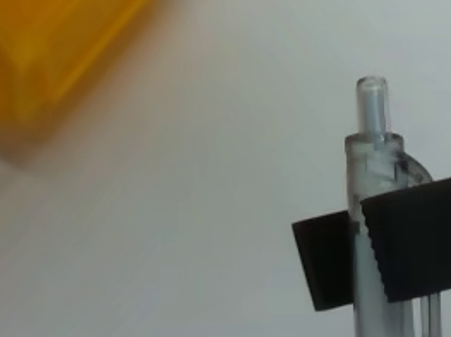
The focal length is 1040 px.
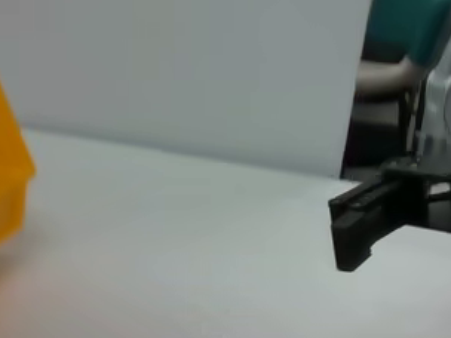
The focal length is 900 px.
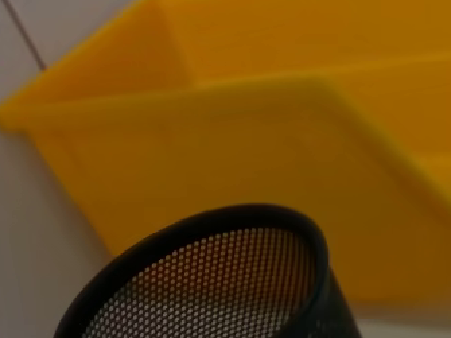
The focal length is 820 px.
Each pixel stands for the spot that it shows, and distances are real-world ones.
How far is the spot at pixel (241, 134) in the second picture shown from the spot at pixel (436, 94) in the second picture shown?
That's roughly 157.7 centimeters.

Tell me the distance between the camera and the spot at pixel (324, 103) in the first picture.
40.7 centimeters, roughly.

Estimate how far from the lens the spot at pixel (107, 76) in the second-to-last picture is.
Looks like 83.6 centimeters.

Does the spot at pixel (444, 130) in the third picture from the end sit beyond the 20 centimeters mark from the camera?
yep

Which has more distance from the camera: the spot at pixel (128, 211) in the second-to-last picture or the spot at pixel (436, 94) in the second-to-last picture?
The spot at pixel (436, 94) in the second-to-last picture is farther.

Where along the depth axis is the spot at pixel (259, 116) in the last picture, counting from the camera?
29.8 centimeters or so.

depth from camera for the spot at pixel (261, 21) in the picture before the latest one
That's 80.5 centimeters.

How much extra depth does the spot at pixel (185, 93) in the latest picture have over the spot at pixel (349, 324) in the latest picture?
Just about 8.9 centimeters.

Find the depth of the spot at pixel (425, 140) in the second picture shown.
Roughly 240.5 centimeters.

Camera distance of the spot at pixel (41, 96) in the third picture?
I'd say 39.8 centimeters.

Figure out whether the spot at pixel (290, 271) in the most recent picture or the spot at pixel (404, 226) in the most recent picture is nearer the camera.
That would be the spot at pixel (290, 271) in the most recent picture.

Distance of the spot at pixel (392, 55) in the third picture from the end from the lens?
Looks like 42.4 centimeters.

